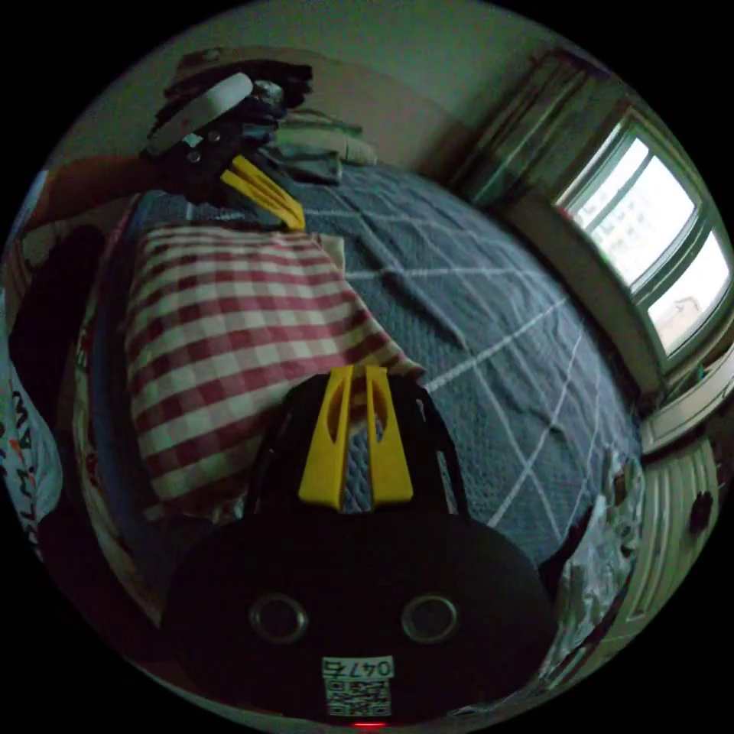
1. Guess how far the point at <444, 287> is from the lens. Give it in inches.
I'd say 14.0 in.
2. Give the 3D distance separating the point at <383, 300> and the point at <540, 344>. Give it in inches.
My estimate is 17.5 in.
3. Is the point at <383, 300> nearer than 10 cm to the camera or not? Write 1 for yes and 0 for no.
0
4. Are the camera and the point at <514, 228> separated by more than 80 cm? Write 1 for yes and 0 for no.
1
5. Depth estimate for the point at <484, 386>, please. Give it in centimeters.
27.9 cm from the camera.
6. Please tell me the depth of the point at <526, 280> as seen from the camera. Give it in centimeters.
About 64.9 cm.
